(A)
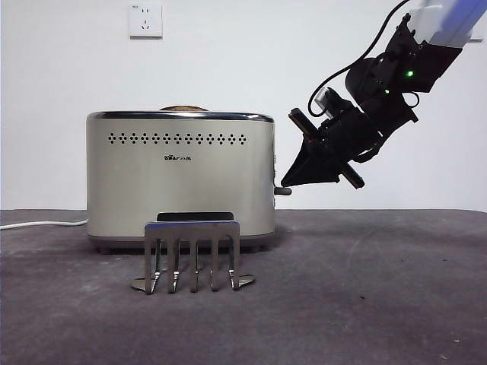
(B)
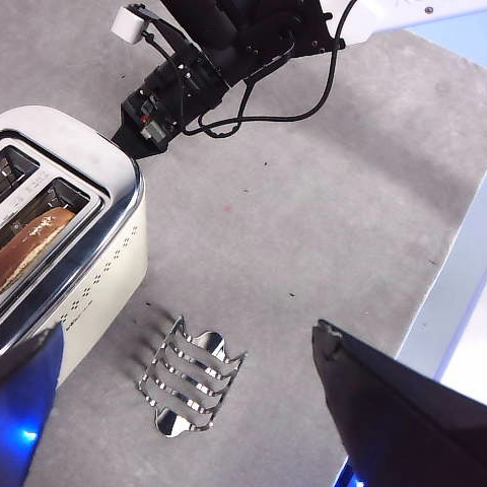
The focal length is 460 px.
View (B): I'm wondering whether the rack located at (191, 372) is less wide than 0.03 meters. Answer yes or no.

no

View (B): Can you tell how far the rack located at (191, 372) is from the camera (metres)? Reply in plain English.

I'd estimate 0.486 meters.

